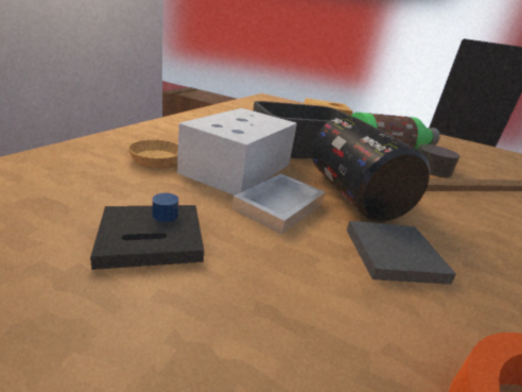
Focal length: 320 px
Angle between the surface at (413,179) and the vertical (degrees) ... 0
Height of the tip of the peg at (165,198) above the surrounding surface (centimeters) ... 1.4
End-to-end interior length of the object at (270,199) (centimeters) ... 6.6
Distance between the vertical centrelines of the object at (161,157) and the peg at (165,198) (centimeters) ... 13.0
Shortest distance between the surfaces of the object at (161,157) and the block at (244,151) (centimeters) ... 0.9
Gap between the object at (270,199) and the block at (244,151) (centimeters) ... 0.9
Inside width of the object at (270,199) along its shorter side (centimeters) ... 4.2
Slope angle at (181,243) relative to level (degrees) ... 0
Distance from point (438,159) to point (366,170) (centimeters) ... 22.3
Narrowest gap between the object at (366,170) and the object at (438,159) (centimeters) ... 11.6
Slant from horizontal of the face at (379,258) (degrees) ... 0
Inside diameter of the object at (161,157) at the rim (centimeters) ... 5.4
